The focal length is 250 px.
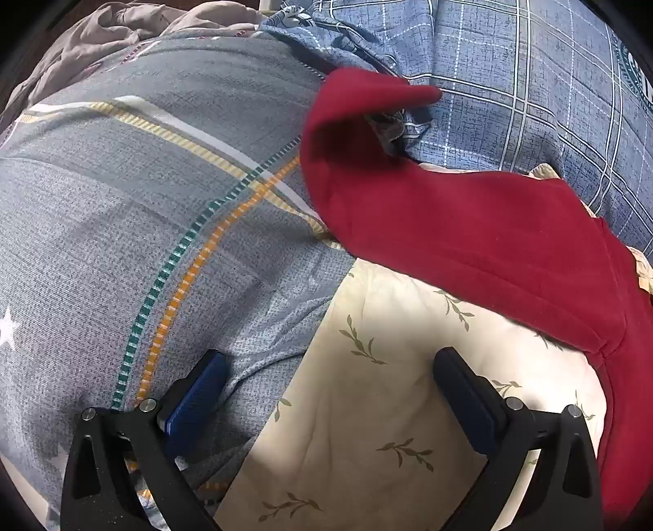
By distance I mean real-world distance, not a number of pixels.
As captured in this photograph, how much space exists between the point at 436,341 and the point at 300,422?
2.82 inches

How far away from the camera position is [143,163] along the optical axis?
87 mm

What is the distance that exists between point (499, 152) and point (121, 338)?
14.85 inches

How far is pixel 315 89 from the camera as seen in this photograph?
17.4 cm

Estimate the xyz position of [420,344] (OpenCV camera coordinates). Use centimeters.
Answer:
(4.3, 3.2, 11.0)

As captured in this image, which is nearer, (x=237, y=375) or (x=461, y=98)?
(x=237, y=375)

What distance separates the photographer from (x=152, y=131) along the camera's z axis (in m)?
0.091

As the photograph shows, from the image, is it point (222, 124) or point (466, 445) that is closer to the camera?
point (466, 445)

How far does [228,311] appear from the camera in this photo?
0.115m

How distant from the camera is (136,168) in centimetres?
8.4

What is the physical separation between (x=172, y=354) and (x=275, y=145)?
0.128m

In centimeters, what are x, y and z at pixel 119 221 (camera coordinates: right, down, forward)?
(-8.6, -2.3, 7.6)

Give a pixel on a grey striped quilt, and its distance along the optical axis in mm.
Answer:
(143,204), 84 mm

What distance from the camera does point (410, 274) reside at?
0.137 m

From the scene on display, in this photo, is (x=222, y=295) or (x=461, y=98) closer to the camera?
(x=222, y=295)

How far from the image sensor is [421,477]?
2.83 inches

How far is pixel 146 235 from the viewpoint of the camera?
0.274 ft

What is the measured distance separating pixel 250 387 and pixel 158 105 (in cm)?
15.9
